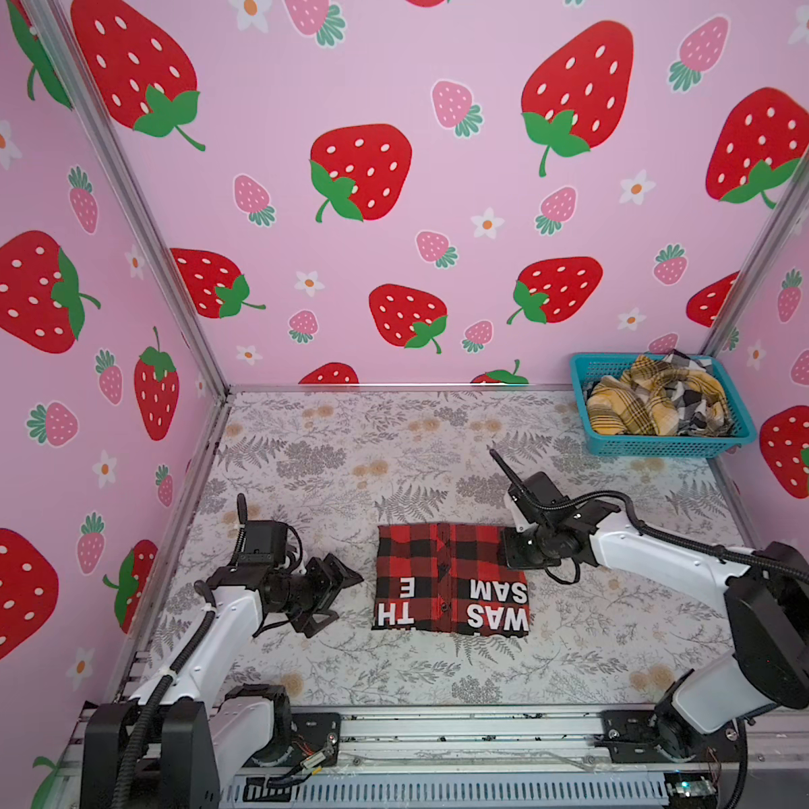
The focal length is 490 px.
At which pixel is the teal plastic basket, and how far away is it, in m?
(586, 368), 1.174 m
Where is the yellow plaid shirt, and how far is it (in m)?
(679, 394), 1.070 m
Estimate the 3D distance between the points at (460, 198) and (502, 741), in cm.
93.2
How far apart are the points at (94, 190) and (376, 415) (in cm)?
66.8
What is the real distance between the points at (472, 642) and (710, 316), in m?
0.88
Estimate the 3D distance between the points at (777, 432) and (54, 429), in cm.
125.0
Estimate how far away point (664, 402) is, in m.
1.07
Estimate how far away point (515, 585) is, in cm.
87.2
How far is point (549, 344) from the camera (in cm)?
117.1
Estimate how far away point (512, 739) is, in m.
0.77
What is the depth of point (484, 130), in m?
0.83
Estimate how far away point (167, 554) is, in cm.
100.1
